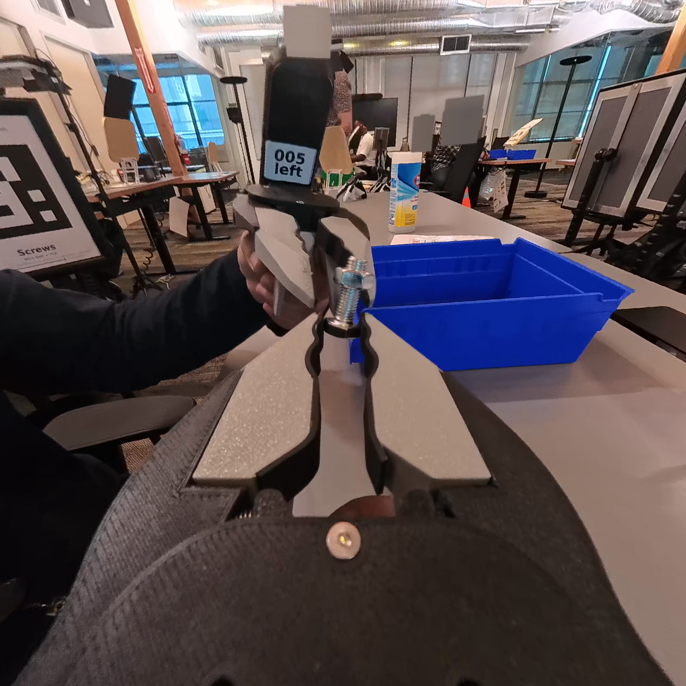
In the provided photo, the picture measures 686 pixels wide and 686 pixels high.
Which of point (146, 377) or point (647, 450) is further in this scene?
point (146, 377)

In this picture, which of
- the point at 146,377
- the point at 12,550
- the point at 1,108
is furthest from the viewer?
the point at 1,108

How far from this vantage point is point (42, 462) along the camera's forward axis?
28.0cm

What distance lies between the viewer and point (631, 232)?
2.982 meters

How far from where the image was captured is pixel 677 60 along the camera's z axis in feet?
13.636

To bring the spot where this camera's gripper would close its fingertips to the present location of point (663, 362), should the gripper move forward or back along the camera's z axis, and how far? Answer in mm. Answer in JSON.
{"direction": "forward", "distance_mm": 202}

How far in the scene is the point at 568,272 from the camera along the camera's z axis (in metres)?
0.372

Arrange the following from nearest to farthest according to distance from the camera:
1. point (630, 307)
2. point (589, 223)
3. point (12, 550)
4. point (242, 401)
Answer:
1. point (242, 401)
2. point (12, 550)
3. point (630, 307)
4. point (589, 223)

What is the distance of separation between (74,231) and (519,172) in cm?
478.6

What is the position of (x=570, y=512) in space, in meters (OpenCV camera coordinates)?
(0.046, 0.034, 0.058)

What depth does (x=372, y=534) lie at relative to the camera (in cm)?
5.1

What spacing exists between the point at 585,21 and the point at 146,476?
8436 millimetres

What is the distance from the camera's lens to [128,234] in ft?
14.451

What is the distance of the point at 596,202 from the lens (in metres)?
0.887

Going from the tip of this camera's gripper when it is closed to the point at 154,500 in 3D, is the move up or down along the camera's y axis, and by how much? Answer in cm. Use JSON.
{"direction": "down", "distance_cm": 4.7}

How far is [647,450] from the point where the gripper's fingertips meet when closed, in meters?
0.314

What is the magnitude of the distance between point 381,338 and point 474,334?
0.246 m

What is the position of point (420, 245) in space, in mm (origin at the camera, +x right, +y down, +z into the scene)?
(125, -158, 464)

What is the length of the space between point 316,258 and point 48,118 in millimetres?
5412

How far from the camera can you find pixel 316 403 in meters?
0.083

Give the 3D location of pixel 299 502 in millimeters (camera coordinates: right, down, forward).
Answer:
(-35, 131, 236)

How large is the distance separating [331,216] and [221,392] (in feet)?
0.584

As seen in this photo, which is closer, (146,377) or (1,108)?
(146,377)

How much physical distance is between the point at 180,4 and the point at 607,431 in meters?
6.923

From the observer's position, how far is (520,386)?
1.091ft

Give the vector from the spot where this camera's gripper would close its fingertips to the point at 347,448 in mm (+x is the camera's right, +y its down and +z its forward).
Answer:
(4, 116, 123)

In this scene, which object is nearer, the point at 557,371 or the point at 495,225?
the point at 557,371
